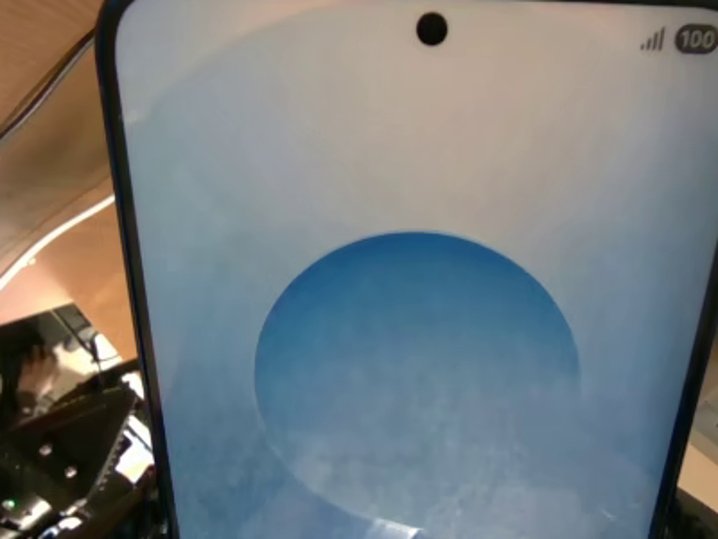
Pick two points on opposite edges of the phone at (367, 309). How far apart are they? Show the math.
Real size ≈ 7.6 cm
Endpoints: (135, 309), (717, 309)
Apparent size = 717 - 135 = 582 px
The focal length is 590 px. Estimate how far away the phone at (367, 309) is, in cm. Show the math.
Distance = focal length · real size / apparent size = 590 · 7.6 / 582 = 7.7 cm
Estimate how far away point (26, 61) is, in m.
0.309
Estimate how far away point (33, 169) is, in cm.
42.3
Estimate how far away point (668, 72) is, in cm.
6.6
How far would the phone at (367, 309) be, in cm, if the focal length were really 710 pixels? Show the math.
Distance = focal length · real size / apparent size = 710 · 7.6 / 582 = 9.3 cm
